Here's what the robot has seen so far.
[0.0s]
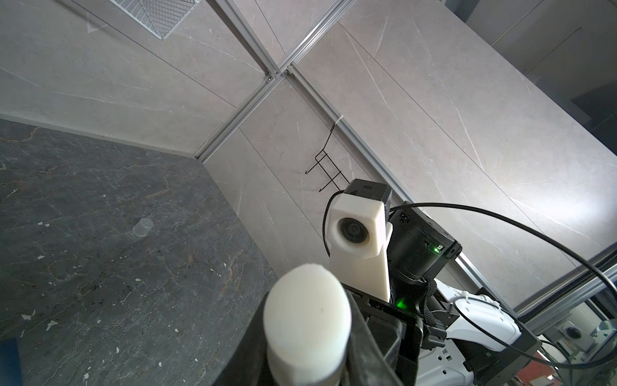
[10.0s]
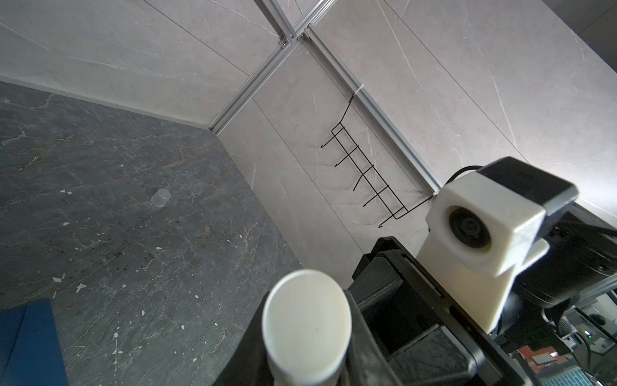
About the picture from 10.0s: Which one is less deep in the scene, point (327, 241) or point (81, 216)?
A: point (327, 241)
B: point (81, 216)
B
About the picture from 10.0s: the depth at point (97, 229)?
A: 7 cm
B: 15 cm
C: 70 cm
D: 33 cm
D
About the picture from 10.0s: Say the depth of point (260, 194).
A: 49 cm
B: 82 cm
B
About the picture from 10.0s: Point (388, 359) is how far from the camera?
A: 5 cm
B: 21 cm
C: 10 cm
C
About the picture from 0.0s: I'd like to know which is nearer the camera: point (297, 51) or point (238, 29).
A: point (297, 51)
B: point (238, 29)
B
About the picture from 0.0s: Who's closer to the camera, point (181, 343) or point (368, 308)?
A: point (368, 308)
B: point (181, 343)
A
